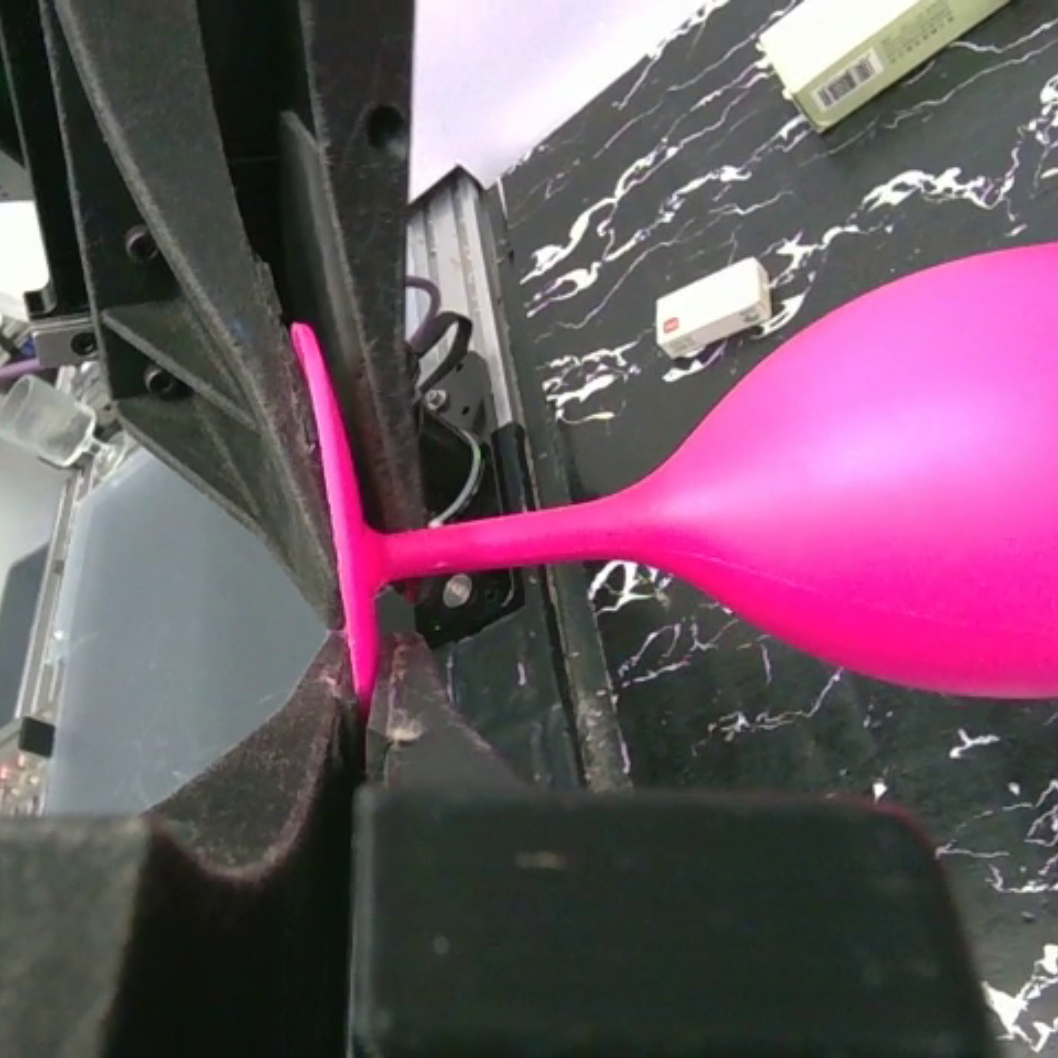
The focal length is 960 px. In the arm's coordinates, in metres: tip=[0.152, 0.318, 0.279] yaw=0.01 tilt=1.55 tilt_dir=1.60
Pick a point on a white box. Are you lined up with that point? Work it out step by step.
White box: at (715, 307)
Spot straight below the gripper: (939, 964)
Offset right in the image ≈ 0.003 m
Offset up in the image ≈ 0.304 m
Image right, in the arm's axes = (cos(yaw), sin(yaw)) = (cos(0.01), sin(0.01)) = (1.000, 0.010)
Image up, in the arm's axes = (-sin(yaw), cos(yaw)) = (-0.010, 1.000)
Move = offset right × image right + offset up × image up = 0.003 × (1.000, 0.010) + 0.304 × (-0.010, 1.000) = (0.000, 0.304) m
Target = tip + move = (0.152, 0.318) + (0.000, 0.304) = (0.152, 0.622) m
Length of the move = √(0.000² + 0.304²) = 0.304 m
Lined up (within 0.02 m)? 0.304 ≥ 0.02, so no
